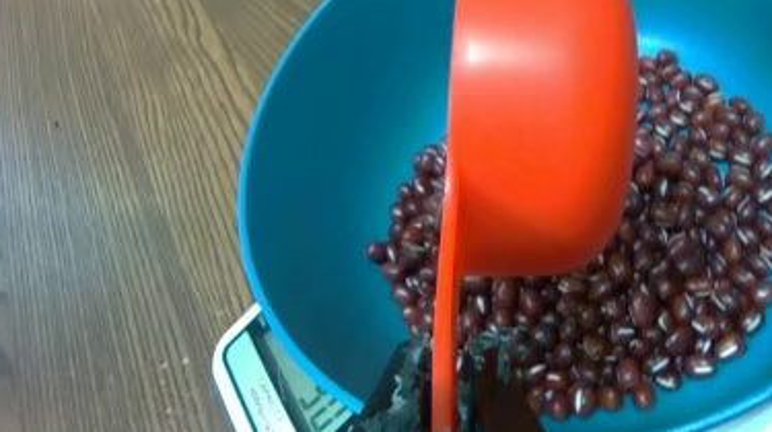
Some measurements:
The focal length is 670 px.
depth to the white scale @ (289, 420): 22.6cm
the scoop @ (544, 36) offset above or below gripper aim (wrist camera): up by 4.4cm
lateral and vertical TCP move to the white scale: left by 6.0cm, down by 11.2cm
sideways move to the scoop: right by 1.2cm
